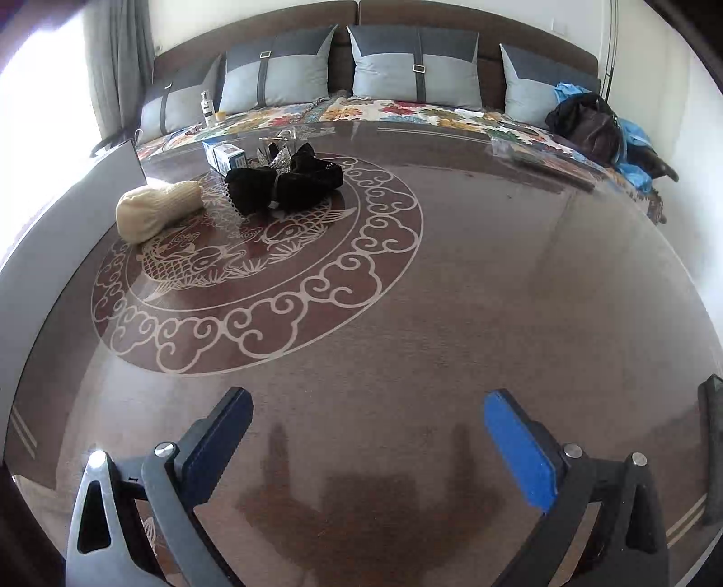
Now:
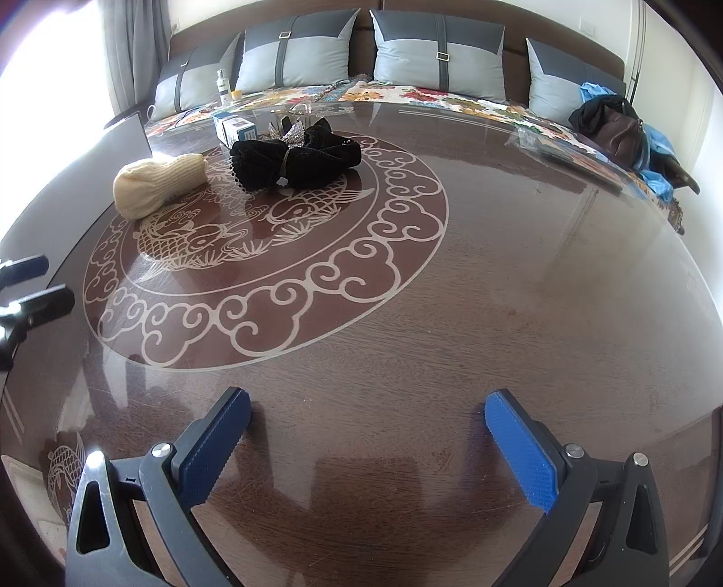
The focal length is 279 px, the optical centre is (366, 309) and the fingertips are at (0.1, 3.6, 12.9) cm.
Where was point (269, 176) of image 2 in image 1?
[262, 200]
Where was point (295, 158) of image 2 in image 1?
[284, 183]
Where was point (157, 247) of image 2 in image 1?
[162, 269]
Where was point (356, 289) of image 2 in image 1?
[344, 297]
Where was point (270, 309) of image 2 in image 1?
[272, 318]
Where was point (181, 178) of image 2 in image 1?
[179, 204]
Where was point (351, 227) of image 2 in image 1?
[337, 244]
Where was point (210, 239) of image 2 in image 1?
[212, 260]
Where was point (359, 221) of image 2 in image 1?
[344, 238]
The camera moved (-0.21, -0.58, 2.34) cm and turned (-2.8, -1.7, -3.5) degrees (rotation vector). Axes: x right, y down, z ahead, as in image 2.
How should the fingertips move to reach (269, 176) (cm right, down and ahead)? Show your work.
Same point in image 1: (262, 200)
Lens distortion: too large to triangulate
Depth ≈ 19.2 cm
Right of the camera ≈ -7.6 cm
Down from the camera ≈ -10.5 cm
From the fingertips = (right, down, depth) - fingertips = (-7.6, -10.5, 19.2) - (0.1, 3.6, 12.9) = (-7.7, -14.1, 6.3) cm
Would closing now pinch that exact spot? no
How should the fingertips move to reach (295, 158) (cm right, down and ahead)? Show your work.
Same point in image 1: (284, 183)
Lens distortion: too large to triangulate
Depth ≈ 18.7 cm
Right of the camera ≈ -5.5 cm
Down from the camera ≈ -11.7 cm
From the fingertips = (right, down, depth) - fingertips = (-5.5, -11.7, 18.7) - (0.1, 3.6, 12.9) = (-5.6, -15.3, 5.8) cm
Would closing now pinch that exact spot? no
